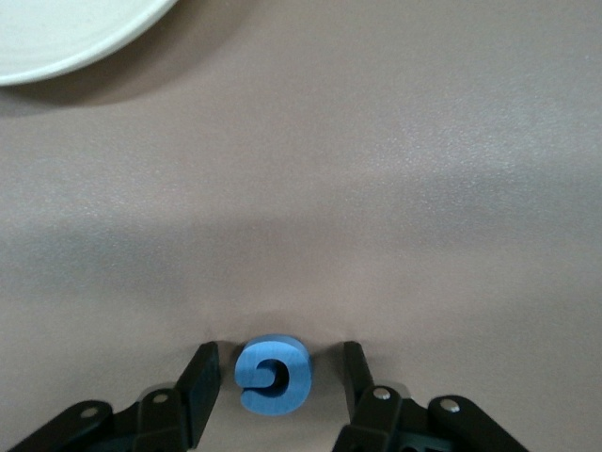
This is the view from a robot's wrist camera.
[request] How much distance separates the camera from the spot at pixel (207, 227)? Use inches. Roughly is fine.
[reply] 6
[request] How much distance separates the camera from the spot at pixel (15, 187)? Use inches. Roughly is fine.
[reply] 6
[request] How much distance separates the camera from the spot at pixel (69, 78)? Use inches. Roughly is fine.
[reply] 6
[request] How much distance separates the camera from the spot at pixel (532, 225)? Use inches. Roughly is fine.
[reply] 6
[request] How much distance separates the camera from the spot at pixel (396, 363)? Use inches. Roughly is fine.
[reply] 6
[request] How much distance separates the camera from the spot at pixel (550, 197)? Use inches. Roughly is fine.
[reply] 6
